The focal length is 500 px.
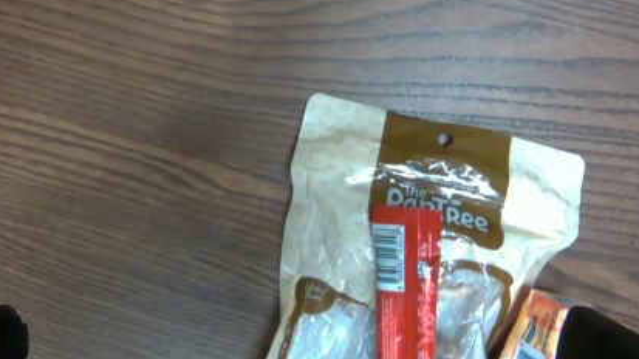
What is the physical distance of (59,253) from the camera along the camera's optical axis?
0.29 metres

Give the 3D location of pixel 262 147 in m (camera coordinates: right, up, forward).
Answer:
(-0.033, 0.018, 0.282)

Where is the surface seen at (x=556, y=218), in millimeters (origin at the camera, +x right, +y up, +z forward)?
(124, -20, 274)

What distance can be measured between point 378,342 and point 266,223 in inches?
3.42

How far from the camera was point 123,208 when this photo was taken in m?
0.28

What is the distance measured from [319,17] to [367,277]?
0.467ft

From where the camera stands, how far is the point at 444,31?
27.7 cm

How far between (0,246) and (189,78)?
0.500 feet

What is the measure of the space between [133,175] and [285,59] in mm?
109

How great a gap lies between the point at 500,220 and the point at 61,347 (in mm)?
262

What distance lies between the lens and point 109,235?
0.29m

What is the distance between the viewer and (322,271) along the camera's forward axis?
274mm

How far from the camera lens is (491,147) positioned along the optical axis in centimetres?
27.6

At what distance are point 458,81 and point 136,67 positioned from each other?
0.590ft

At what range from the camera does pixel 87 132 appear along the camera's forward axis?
280 millimetres

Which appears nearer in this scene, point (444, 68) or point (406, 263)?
point (406, 263)

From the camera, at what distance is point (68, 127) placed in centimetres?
28.0

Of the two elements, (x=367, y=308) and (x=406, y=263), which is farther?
(x=367, y=308)

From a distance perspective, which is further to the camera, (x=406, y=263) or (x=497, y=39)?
(x=497, y=39)

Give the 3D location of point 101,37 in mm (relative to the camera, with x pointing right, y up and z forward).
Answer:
(-124, 81, 274)

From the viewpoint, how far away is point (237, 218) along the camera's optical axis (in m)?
0.29
